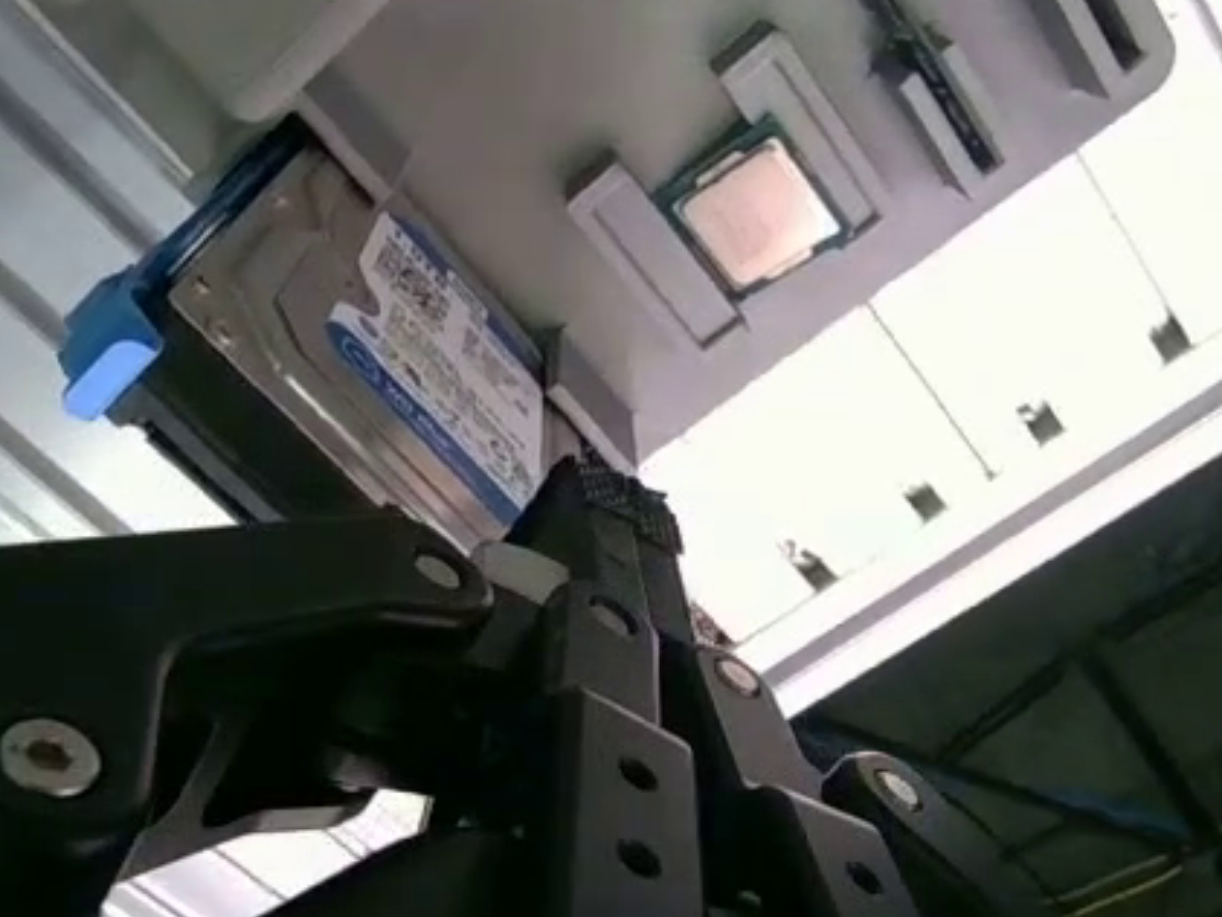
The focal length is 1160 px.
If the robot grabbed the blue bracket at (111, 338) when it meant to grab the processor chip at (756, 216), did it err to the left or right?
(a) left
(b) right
(a) left
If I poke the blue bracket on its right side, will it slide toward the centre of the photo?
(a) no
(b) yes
(a) no
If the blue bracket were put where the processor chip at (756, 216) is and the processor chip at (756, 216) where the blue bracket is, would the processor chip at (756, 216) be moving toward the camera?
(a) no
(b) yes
(b) yes
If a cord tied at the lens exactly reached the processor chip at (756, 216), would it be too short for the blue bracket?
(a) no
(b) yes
(a) no
